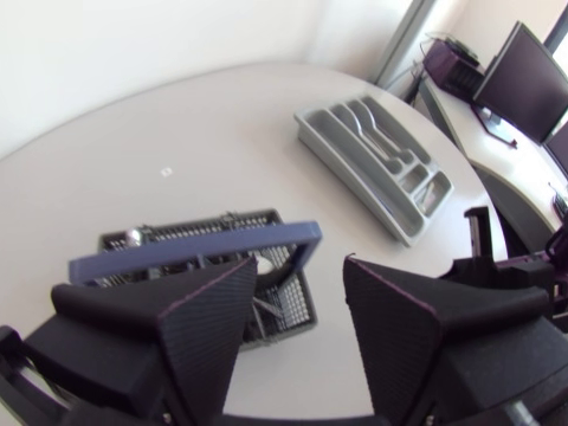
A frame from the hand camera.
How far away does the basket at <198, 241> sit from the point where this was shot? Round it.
~0.18m.
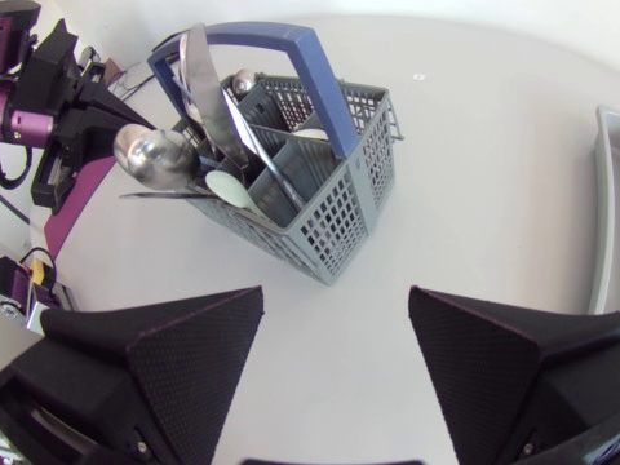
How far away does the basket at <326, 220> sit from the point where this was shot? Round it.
~0.21m.
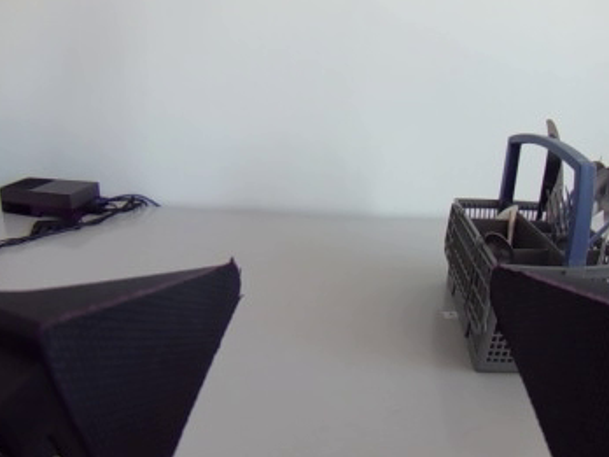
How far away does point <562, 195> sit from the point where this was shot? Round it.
~0.39m.
